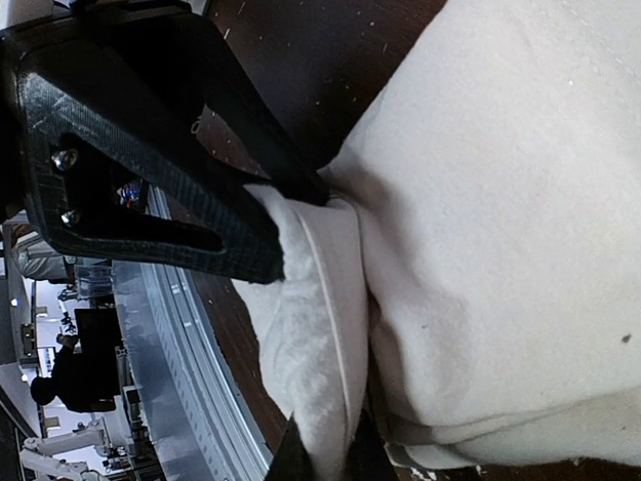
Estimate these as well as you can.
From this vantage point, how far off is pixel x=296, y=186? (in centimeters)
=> 10.5cm
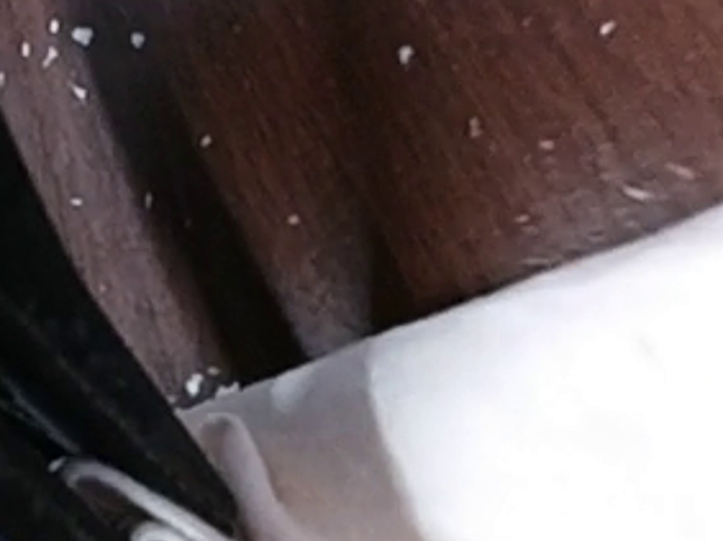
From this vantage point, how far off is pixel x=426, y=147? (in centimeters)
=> 9.9cm
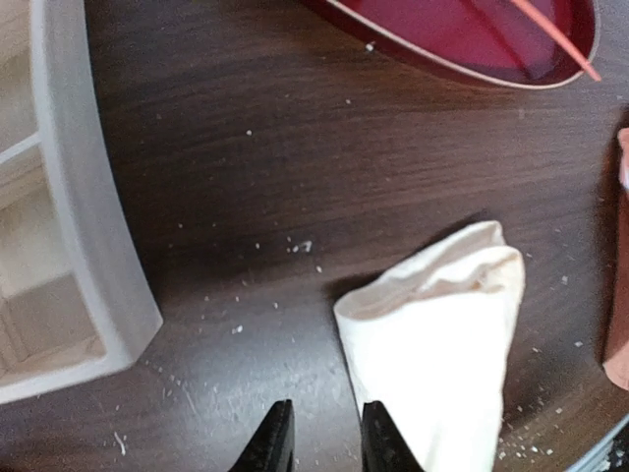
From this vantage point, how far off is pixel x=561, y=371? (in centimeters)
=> 21.0cm
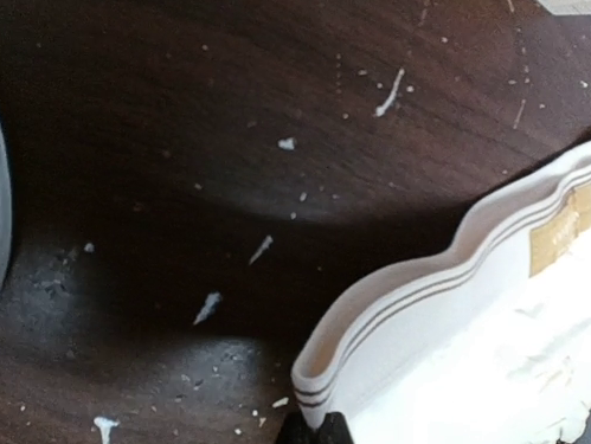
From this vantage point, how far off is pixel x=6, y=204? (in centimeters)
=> 7.4cm
